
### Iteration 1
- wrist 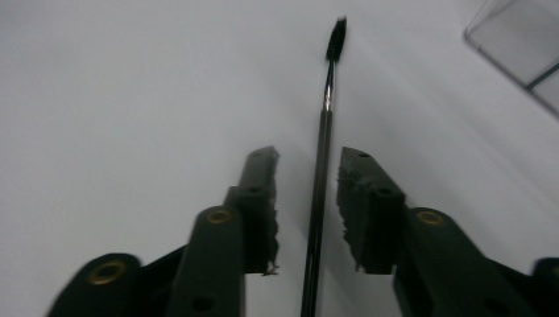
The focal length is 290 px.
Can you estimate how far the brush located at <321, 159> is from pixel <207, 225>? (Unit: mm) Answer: 79
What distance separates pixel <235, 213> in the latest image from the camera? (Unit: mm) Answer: 74

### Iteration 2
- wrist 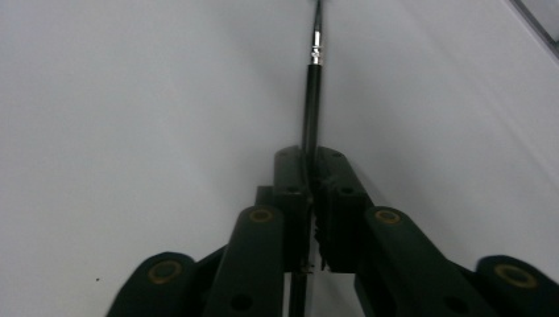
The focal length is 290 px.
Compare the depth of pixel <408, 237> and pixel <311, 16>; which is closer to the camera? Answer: pixel <408, 237>
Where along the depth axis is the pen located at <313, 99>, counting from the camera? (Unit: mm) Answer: 113
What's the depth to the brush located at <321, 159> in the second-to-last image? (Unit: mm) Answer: 137
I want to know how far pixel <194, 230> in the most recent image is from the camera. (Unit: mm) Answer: 107
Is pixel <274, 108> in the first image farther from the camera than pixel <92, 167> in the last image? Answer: yes
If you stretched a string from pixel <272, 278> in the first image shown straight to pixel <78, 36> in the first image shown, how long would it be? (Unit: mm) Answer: 182
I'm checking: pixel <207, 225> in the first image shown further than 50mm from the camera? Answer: yes
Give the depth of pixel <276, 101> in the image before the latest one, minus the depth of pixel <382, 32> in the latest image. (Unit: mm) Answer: 32
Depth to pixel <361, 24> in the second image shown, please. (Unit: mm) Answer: 117
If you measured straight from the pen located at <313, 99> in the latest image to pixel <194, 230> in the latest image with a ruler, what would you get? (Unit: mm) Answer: 68
